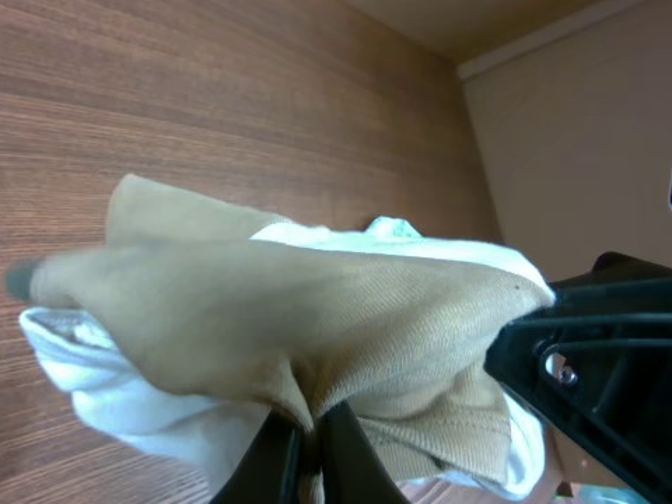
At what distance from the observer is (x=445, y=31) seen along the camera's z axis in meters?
0.767

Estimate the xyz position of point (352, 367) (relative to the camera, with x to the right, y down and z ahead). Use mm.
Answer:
(3, 25, 98)

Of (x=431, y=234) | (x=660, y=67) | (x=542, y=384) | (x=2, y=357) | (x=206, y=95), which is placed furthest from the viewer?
(x=660, y=67)

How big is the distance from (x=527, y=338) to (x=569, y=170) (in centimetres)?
77.8

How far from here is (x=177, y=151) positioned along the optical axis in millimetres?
370

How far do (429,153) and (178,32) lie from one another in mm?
426

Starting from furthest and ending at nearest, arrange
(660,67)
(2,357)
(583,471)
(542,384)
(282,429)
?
1. (583,471)
2. (660,67)
3. (2,357)
4. (542,384)
5. (282,429)

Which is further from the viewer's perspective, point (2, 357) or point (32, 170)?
point (32, 170)

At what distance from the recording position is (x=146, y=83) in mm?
363

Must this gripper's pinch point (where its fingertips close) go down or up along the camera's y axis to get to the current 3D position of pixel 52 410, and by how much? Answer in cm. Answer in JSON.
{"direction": "down", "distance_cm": 6.0}

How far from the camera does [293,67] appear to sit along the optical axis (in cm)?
51.2

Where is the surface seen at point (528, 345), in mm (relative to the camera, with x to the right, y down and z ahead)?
(48, 23, 116)

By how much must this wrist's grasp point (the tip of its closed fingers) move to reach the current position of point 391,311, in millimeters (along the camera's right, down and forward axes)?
(18, -20, 15)

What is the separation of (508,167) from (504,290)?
0.802 meters

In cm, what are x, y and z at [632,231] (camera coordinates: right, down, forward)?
(47.5, -3.2, 74.6)

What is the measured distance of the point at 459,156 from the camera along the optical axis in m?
0.800

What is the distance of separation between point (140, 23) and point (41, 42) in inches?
3.60

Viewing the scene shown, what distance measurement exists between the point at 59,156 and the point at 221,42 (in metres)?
0.212

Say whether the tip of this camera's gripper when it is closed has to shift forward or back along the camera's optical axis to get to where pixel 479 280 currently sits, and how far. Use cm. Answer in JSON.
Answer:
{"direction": "forward", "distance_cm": 1.7}

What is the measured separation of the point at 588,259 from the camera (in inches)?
30.70

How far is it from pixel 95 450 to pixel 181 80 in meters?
0.297

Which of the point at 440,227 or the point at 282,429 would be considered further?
the point at 440,227

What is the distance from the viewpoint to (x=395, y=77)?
695mm

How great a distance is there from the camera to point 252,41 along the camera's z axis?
0.472 m

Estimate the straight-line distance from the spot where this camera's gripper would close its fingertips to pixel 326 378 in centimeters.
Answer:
0.8

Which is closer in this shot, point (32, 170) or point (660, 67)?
point (32, 170)

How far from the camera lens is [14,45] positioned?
0.293 meters
